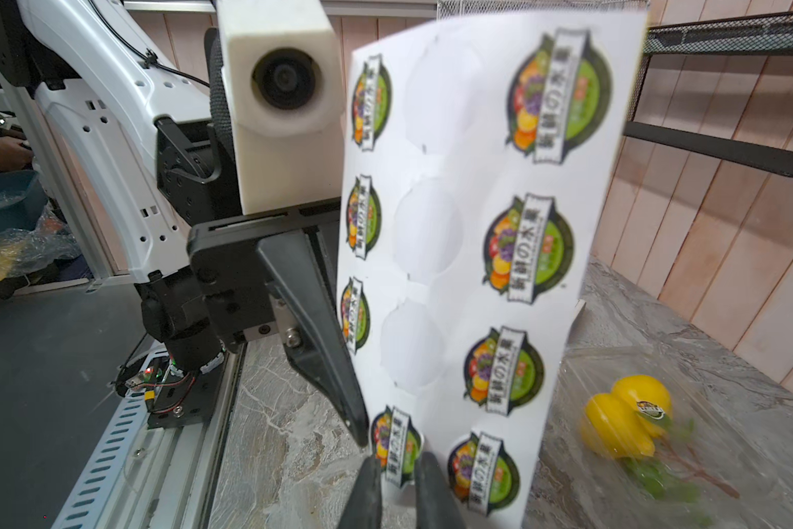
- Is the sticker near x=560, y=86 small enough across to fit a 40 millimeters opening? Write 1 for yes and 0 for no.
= 1
